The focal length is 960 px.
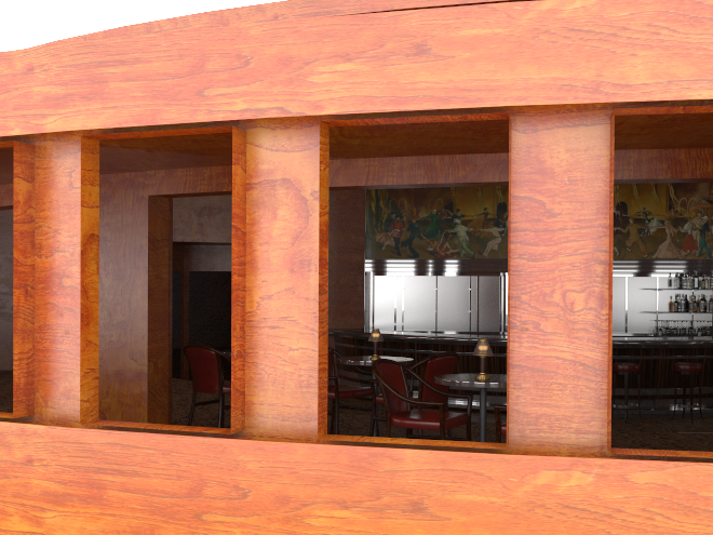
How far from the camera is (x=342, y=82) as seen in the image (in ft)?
14.0

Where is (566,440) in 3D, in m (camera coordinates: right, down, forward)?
(0.92, 0.76, 4.23)

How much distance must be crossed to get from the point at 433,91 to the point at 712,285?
1298 cm

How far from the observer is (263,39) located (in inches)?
172

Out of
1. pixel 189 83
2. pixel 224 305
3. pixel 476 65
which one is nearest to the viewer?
pixel 476 65

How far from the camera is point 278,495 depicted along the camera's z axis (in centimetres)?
429

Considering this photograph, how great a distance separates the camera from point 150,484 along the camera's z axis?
14.7 feet

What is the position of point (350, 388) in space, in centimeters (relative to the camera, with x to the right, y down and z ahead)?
(-5, 104, 820)

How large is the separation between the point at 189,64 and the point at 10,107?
106cm

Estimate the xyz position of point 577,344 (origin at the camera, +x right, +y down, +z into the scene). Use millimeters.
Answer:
(962, 336, 4231)

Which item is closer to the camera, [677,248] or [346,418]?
[346,418]

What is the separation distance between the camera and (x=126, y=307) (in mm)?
7828

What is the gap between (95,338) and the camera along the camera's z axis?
4.83 meters

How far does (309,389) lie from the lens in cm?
449

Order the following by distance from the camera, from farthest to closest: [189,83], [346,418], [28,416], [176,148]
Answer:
[346,418], [176,148], [28,416], [189,83]

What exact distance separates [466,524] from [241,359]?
1296 millimetres

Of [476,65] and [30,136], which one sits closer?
[476,65]

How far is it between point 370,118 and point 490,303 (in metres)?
12.1

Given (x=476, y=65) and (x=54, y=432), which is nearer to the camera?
(x=476, y=65)

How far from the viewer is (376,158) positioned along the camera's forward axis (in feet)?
22.9

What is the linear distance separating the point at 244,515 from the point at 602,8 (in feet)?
8.81

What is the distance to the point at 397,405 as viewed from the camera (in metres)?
6.64

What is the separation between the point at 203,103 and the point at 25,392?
1821 mm
